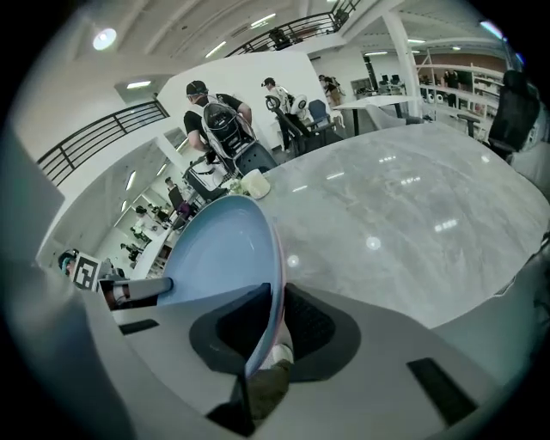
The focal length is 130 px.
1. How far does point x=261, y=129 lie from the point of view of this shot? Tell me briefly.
The distance from the camera to point x=261, y=129 is 299.8 centimeters.
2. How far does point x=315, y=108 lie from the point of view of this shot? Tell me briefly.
The distance from the camera to point x=315, y=108 is 241.7 centimeters.
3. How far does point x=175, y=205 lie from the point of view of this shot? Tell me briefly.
The distance from the camera to point x=175, y=205 is 220.5 centimeters.
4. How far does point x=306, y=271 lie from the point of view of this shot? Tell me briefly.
The distance from the camera to point x=306, y=271 is 24.2 centimeters.
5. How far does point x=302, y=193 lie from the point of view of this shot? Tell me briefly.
The distance from the camera to point x=302, y=193 is 39.9 centimeters.
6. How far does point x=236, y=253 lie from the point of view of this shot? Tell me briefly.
The distance from the camera to point x=236, y=253 is 15.9 centimeters.
